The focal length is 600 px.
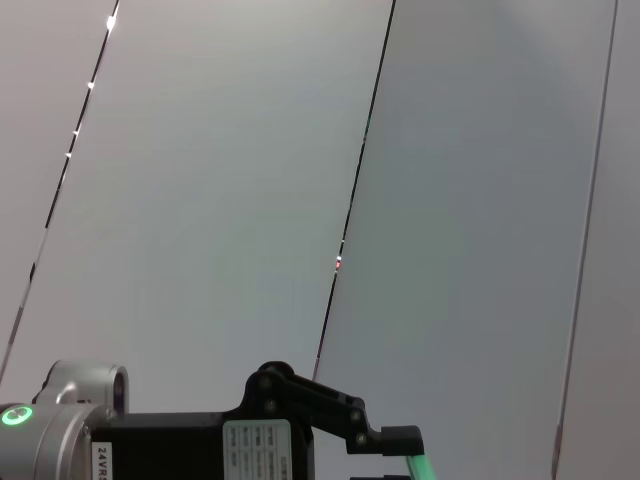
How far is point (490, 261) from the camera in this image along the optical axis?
699 mm

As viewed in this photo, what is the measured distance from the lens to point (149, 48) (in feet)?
2.620

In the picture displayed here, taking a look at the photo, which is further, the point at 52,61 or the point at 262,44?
the point at 262,44

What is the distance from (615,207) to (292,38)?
0.528m

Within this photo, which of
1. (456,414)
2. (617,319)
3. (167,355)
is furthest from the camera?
(167,355)

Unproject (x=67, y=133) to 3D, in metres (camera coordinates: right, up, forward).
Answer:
(-0.315, 0.131, 0.742)

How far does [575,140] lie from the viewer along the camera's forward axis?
2.154 feet

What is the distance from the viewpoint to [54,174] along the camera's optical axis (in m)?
0.732

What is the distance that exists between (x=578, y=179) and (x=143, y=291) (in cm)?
53.3

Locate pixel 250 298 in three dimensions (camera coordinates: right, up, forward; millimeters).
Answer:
(-107, -80, 849)

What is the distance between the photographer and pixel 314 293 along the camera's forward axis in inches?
35.48

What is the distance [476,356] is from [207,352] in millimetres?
356

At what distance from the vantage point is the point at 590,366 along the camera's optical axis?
57.1cm

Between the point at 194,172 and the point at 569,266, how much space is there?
0.484 metres

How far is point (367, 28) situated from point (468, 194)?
375 millimetres

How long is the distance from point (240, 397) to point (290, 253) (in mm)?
213

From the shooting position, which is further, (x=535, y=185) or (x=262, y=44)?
(x=262, y=44)

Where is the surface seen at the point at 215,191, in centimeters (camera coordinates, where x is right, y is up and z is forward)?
(-15.3, 6.9, 83.1)

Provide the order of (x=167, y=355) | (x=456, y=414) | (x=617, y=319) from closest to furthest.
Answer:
(x=617, y=319), (x=456, y=414), (x=167, y=355)

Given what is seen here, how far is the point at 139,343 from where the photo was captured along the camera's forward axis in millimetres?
773

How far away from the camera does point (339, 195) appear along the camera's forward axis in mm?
931

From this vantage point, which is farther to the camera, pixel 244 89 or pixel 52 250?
pixel 244 89

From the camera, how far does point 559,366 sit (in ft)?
1.957
